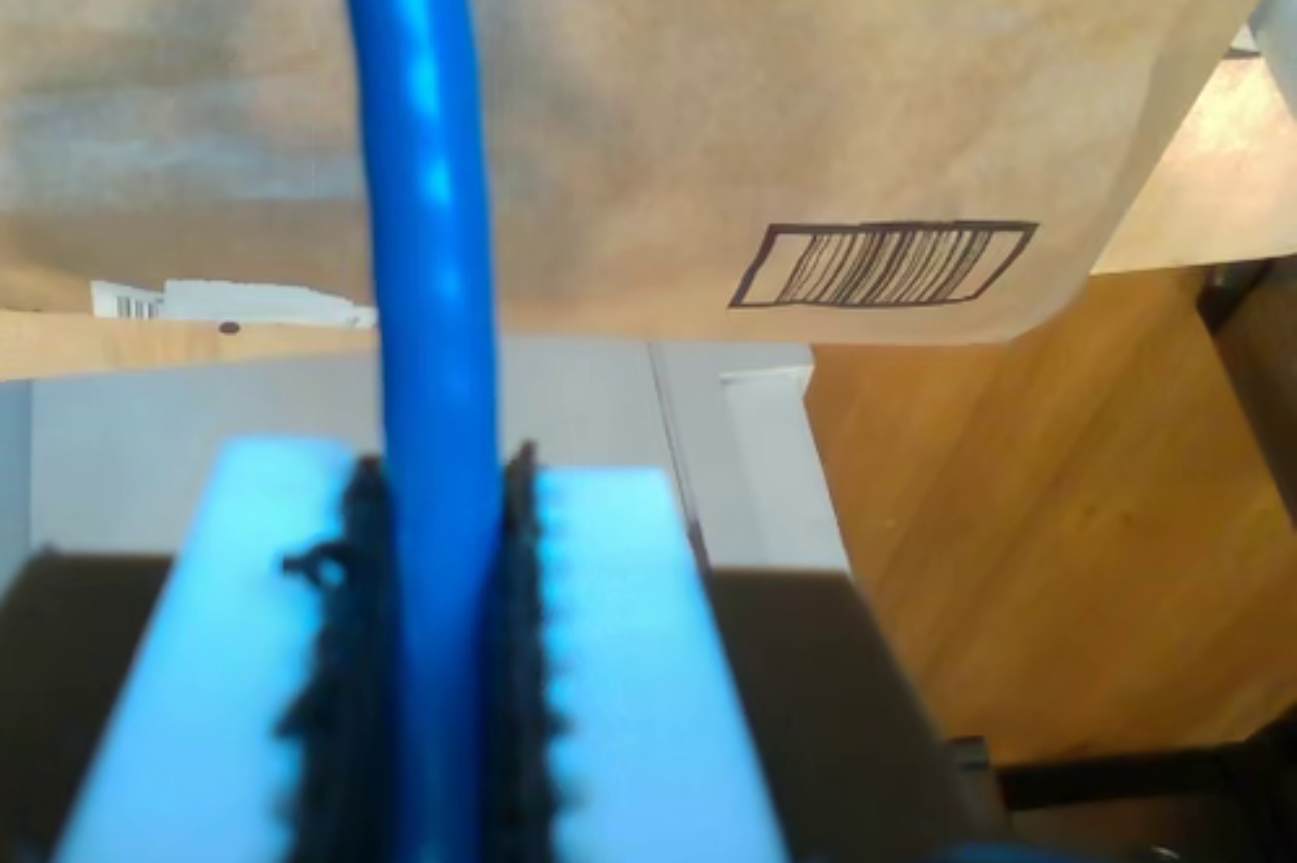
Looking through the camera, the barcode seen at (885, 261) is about 41 cm away.
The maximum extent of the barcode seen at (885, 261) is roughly 7 cm.
